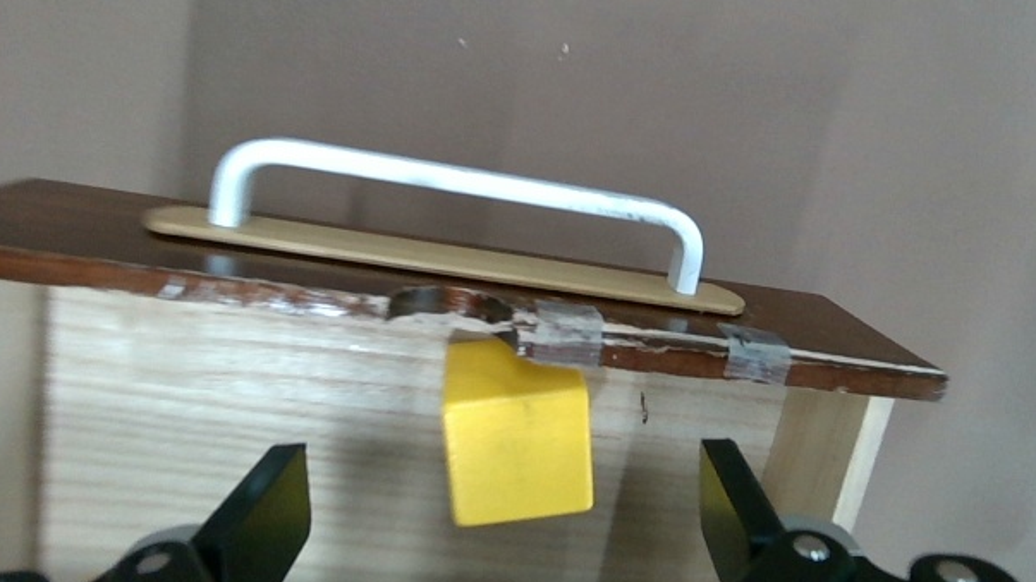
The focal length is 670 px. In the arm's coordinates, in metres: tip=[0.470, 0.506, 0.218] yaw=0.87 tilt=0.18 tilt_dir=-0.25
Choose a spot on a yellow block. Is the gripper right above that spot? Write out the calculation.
Yellow block: pixel (516, 414)
Where the gripper would land: (493, 211)
Offset right in the image: about 0.004 m
Offset up in the image: about -0.023 m
Image right, in the arm's axes = (cos(yaw), sin(yaw)) = (cos(0.87), sin(0.87)) = (0.645, 0.764)
Image up, in the arm's axes = (-sin(yaw), cos(yaw)) = (-0.764, 0.645)
Move = offset right * image right + offset up * image up = 0.004 * (0.645, 0.764) + (-0.023) * (-0.764, 0.645) = (0.020, -0.012) m
Target = tip + move = (0.470, 0.506) + (0.020, -0.012) = (0.490, 0.494) m
Length of the move = sqrt(0.020^2 + (-0.012)^2) = 0.023 m
Lined up (within 0.02 m)? 0.023 >= 0.02, so no
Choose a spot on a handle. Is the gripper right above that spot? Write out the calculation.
Handle: pixel (229, 203)
Where the gripper would land: (493, 211)
Offset right in the image: about -0.085 m
Offset up in the image: about 0.048 m
Image right, in the arm's axes = (cos(yaw), sin(yaw)) = (cos(0.87), sin(0.87)) = (0.645, 0.764)
Image up, in the arm's axes = (-sin(yaw), cos(yaw)) = (-0.764, 0.645)
Move = offset right * image right + offset up * image up = -0.085 * (0.645, 0.764) + 0.048 * (-0.764, 0.645) = (-0.091, -0.034) m
Target = tip + move = (0.470, 0.506) + (-0.091, -0.034) = (0.379, 0.472) m
Length of the move = sqrt((-0.091)^2 + (-0.034)^2) = 0.097 m
Lined up (within 0.02 m)? 0.097 >= 0.02, so no
